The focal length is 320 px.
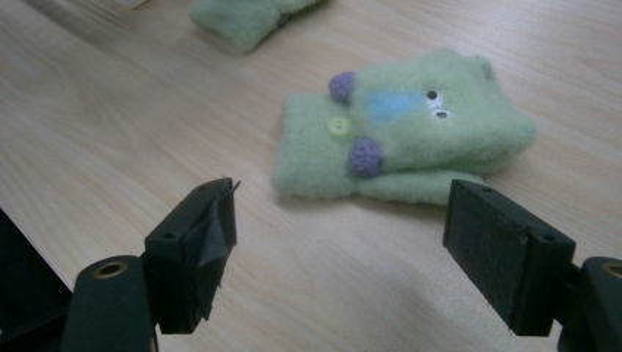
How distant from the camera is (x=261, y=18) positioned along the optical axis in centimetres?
20.6

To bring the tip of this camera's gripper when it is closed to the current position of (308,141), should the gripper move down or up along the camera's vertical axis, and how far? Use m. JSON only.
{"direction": "up", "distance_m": 0.022}

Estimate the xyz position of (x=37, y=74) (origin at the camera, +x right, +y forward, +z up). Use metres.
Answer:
(-0.188, 0.218, 0.070)

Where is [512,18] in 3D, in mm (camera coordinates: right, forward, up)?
(130, 203, 101)

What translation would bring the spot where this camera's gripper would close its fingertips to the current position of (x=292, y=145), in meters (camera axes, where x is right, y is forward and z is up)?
(-0.017, 0.032, 0.020)

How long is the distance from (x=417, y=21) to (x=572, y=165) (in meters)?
0.126

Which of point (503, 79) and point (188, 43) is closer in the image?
point (503, 79)

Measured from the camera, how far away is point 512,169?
0.149m

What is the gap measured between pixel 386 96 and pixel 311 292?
9.2cm

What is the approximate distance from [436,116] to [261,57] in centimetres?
12.0

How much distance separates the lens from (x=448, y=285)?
0.125 meters

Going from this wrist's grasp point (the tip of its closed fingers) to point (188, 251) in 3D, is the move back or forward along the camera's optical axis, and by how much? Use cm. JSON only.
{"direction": "back", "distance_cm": 4.6}

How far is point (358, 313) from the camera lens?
0.403 ft

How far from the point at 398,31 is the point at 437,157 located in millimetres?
115

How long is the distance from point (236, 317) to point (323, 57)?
154 millimetres

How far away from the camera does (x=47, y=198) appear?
0.540ft

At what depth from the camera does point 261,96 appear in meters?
0.187

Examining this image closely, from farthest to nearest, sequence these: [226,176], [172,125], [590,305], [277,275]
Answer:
1. [172,125]
2. [226,176]
3. [277,275]
4. [590,305]

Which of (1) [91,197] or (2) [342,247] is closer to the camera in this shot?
(2) [342,247]

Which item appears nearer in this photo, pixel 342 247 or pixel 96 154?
pixel 342 247

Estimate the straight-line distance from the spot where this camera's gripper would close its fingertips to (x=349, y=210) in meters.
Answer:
0.035

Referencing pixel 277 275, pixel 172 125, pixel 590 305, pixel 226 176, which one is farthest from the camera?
pixel 172 125

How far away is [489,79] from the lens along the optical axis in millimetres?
153

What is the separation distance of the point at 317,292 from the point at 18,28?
12.07 inches

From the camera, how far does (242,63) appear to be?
203 mm

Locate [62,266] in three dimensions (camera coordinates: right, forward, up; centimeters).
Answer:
(-11.3, 14.4, -4.1)

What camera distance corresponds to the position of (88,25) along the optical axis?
0.795 ft
